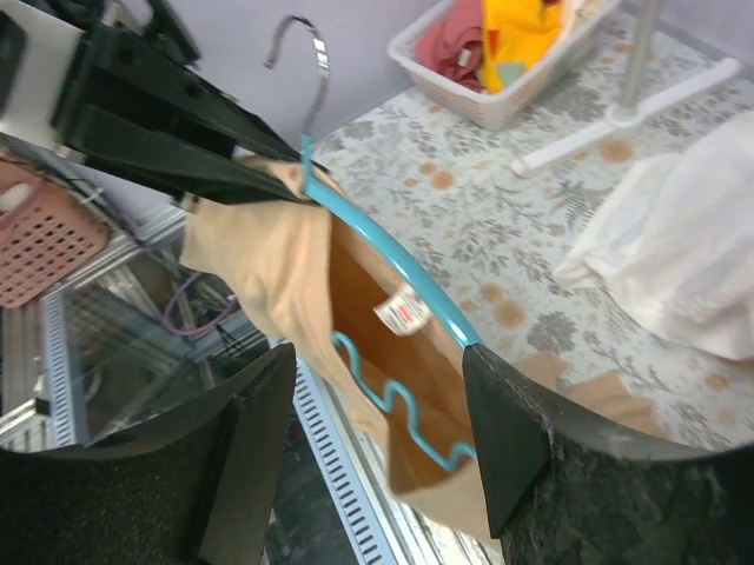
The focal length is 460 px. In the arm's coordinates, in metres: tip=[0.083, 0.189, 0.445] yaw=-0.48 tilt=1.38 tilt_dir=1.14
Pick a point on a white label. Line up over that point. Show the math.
White label: pixel (404, 312)
Going straight down, the gripper lands at: (438, 422)
Error right in the picture ≈ -0.013 m
Error up in the picture ≈ 0.058 m
Picture right, in the arm's axes = (cos(yaw), sin(yaw)) = (cos(-0.48), sin(-0.48)) = (0.887, -0.462)
Picture up, in the arm's axes = (-sin(yaw), cos(yaw)) = (0.462, 0.887)
Move = error right · picture right + error up · picture up = -0.013 · (0.887, -0.462) + 0.058 · (0.462, 0.887) = (0.015, 0.057) m
New position = tip + move = (0.083, 0.189) + (0.015, 0.057) = (0.098, 0.246) m
Distance to move = √(0.015² + 0.057²) = 0.059 m
Lined up already (within 0.02 m)? 0.059 ≥ 0.02, so no
